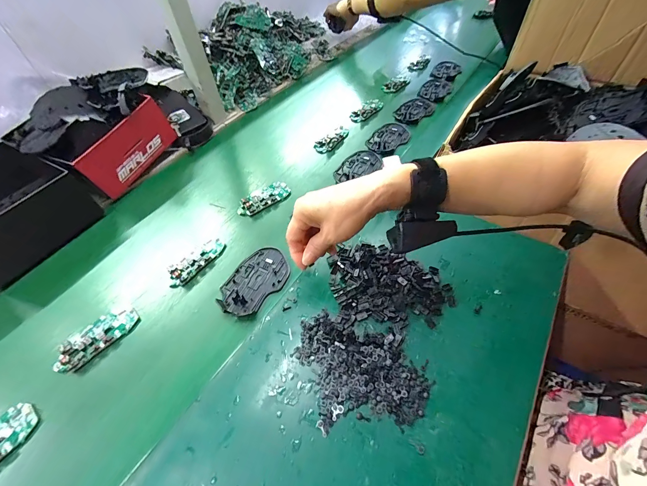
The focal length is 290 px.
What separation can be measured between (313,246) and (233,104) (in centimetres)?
56.3

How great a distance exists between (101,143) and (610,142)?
2.233 feet

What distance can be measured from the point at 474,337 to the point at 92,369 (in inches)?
18.23

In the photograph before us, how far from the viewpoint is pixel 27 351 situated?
366 millimetres

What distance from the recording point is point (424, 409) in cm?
30.3

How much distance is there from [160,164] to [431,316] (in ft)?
1.863

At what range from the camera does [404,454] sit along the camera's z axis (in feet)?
0.926

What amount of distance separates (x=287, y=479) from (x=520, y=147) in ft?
1.292

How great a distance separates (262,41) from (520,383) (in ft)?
3.025

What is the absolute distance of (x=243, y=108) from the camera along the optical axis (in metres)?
0.726

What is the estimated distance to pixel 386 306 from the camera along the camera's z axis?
1.210 feet

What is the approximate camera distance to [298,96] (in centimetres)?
75.8

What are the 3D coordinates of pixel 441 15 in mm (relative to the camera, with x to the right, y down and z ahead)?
(519, -997, 1282)

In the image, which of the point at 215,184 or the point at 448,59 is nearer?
the point at 215,184

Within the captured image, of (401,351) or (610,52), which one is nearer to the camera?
(401,351)

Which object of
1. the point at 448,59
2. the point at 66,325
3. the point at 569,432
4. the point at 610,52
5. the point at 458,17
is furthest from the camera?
the point at 458,17

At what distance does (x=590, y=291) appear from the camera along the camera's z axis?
1.438 ft

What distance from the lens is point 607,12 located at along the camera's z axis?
1.725 feet

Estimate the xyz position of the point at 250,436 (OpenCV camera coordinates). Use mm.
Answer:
(-74, 196, 296)

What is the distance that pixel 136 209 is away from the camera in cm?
51.9

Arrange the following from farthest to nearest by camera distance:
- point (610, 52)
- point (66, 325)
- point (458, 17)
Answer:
1. point (458, 17)
2. point (610, 52)
3. point (66, 325)

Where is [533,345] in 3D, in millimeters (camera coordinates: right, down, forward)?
(253, 123, 351)
